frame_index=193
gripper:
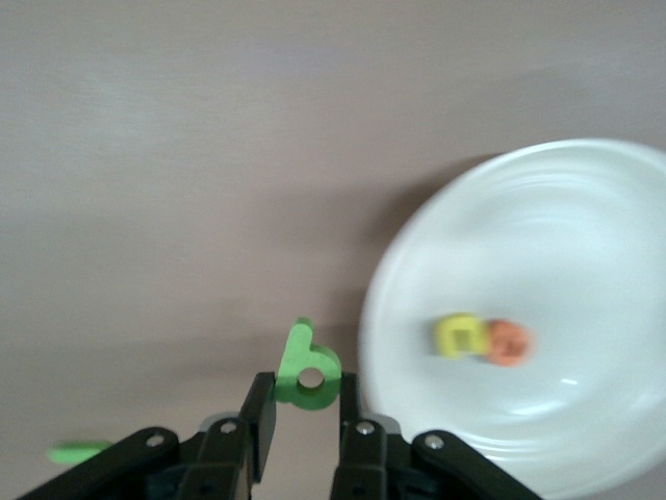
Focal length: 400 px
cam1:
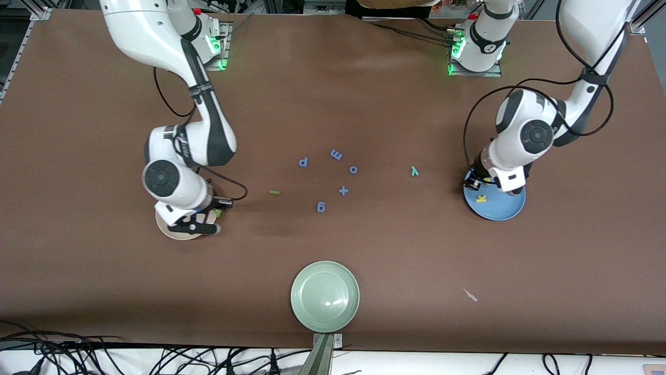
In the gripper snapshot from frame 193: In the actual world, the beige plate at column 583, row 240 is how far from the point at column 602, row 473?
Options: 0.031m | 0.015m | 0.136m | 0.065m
0.136m

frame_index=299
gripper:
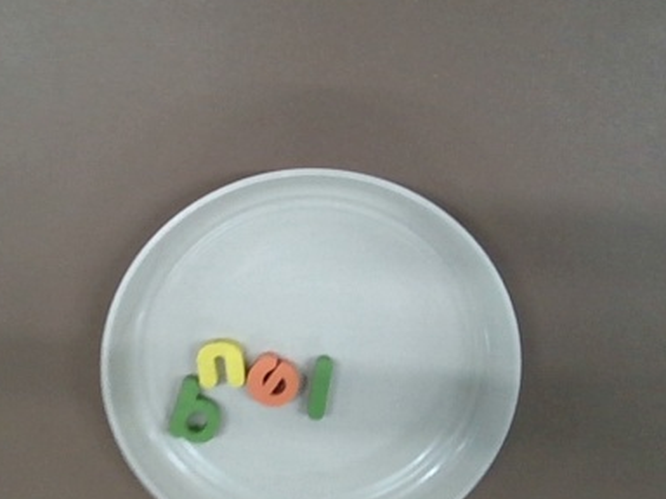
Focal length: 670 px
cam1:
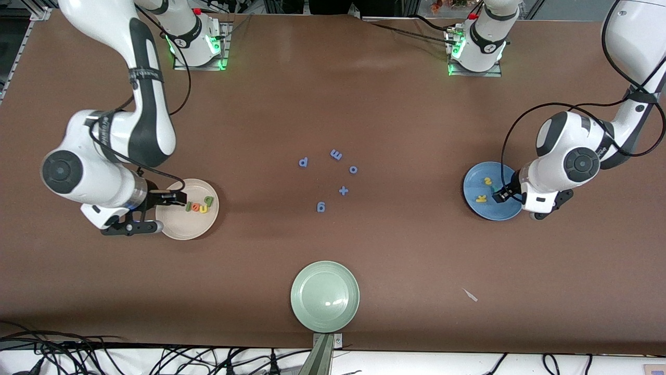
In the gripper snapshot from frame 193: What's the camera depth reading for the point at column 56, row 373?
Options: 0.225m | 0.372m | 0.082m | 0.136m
0.225m

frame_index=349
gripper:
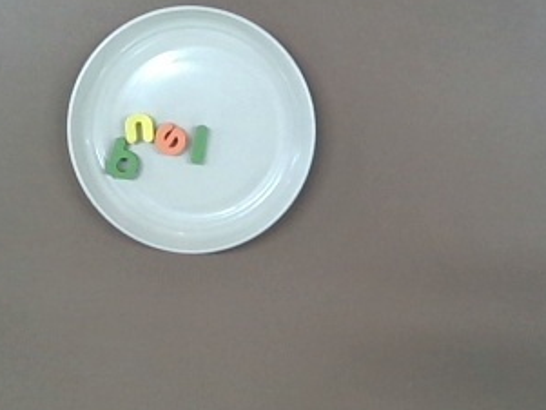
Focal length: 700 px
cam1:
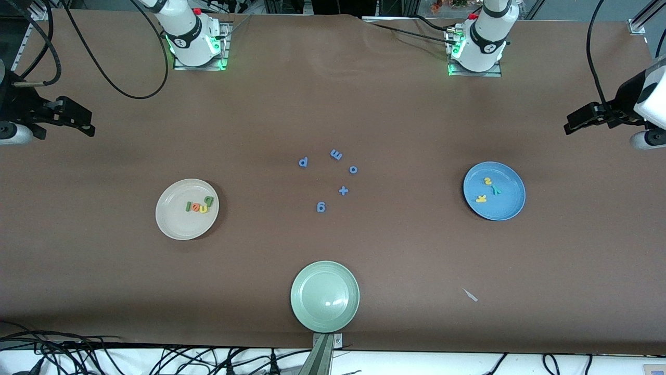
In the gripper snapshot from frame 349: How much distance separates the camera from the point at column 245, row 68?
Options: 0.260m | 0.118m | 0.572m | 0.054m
0.572m

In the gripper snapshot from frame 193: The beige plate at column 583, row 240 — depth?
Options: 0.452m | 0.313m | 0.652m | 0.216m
0.216m

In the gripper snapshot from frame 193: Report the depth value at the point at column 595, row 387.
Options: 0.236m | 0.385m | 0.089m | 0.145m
0.236m

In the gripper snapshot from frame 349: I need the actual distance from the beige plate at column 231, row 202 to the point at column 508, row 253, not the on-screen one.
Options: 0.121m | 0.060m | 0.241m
0.241m

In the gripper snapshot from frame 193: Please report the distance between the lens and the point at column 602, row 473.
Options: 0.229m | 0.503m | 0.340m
0.229m

